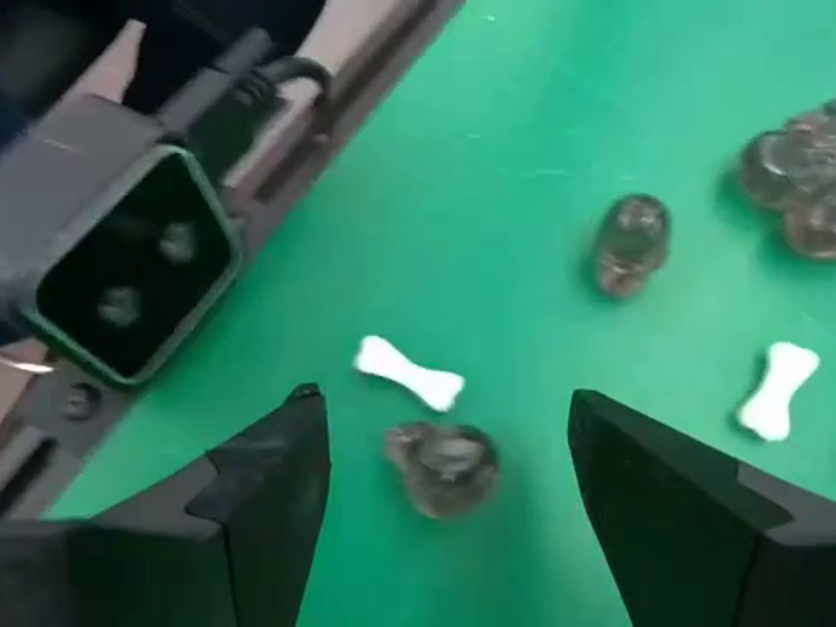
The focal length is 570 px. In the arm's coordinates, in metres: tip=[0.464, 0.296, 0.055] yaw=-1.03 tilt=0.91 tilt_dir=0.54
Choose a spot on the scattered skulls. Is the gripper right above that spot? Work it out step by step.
Scattered skulls: pixel (443, 467)
Spot straight below the gripper: (449, 446)
Offset right in the picture ≈ -0.002 m
Offset up in the picture ≈ -0.005 m
Picture right, in the arm's axes = (cos(yaw), sin(yaw)) = (cos(-1.03), sin(-1.03)) = (0.515, -0.857)
Picture up, in the arm's axes = (-sin(yaw), cos(yaw)) = (0.857, 0.515)
Move = offset right × picture right + offset up × picture up = -0.002 × (0.515, -0.857) + (-0.005) × (0.857, 0.515) = (-0.005, -0.001) m
New position = tip + move = (0.464, 0.296) + (-0.005, -0.001) = (0.459, 0.295) m
Distance to move = √((-0.005)² + (-0.001)²) = 0.005 m
Lined up (within 0.02 m)? 0.005 < 0.02, so yes
